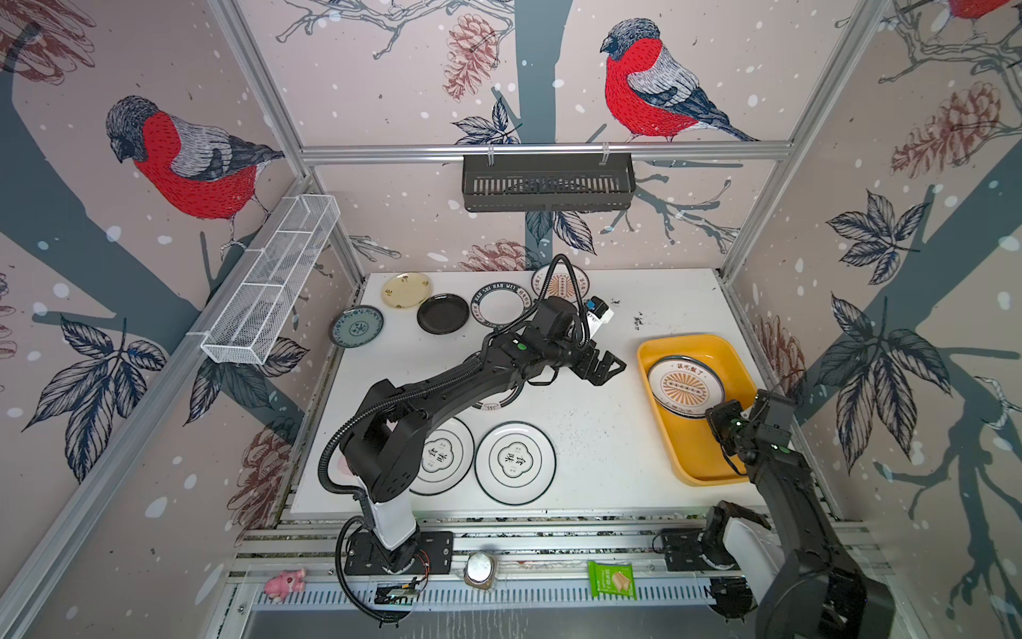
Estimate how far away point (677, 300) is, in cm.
116.7
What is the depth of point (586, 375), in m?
0.713
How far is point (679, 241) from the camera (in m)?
1.188
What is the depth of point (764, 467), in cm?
58.7
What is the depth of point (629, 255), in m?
1.223
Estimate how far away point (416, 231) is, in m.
1.145
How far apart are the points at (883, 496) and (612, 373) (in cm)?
56.1
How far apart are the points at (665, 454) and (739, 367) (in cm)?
29.0
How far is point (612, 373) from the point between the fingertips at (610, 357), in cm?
6.4
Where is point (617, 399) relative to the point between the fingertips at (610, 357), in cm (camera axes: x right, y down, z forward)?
5.2, 12.4, 15.1
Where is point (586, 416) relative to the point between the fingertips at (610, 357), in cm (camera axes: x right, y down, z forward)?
-2.8, 15.9, 12.5
